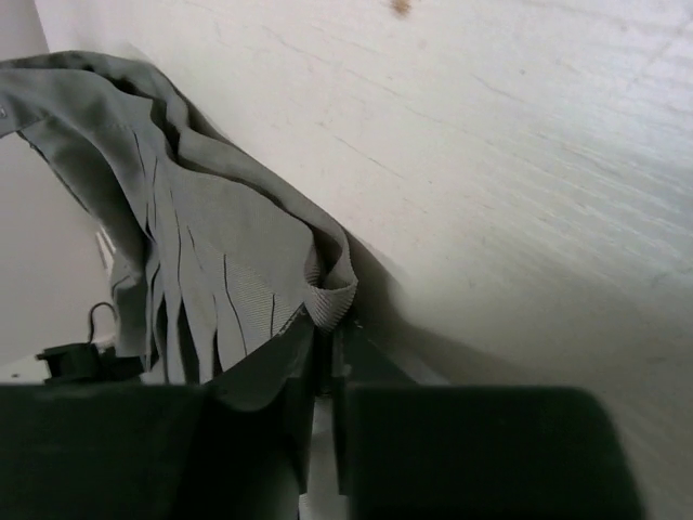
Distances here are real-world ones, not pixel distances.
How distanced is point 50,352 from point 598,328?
754mm

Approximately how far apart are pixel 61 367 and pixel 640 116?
75.4cm

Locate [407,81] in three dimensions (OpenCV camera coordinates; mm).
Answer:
(14, -43, 98)

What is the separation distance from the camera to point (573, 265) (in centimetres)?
7.9

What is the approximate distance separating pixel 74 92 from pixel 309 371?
267mm

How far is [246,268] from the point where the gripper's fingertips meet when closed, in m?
0.06

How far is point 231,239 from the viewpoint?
19.0 centimetres

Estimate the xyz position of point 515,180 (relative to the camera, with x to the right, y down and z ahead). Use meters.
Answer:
(0.033, -0.017, 0.083)

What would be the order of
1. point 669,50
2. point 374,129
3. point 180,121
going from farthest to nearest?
point 180,121
point 374,129
point 669,50

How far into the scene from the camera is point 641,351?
2.87 inches

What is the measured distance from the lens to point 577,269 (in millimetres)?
78

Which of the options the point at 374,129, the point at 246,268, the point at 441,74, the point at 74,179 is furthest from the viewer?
the point at 74,179

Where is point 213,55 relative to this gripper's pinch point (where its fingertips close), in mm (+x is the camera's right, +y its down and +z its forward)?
(-50, -106, 30)

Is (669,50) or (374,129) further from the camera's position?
(374,129)

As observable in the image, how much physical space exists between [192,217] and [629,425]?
0.658ft

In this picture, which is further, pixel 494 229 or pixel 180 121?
pixel 180 121

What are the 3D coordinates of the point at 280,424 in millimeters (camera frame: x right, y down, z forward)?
(-10, 23, 63)

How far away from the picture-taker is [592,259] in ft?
0.25

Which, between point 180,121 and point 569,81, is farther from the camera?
point 180,121

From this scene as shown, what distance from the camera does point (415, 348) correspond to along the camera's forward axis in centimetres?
12.6

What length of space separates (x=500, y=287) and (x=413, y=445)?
6.9 centimetres

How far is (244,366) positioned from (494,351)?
0.190 feet

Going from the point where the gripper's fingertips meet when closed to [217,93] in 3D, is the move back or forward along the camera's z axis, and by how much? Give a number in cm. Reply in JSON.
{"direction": "forward", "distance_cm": 3.9}

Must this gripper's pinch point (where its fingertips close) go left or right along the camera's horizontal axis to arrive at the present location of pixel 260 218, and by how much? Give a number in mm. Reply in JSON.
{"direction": "left", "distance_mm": 27}

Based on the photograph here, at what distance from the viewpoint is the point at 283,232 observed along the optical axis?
0.15m

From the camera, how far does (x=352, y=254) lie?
13.8cm

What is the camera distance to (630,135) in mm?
65
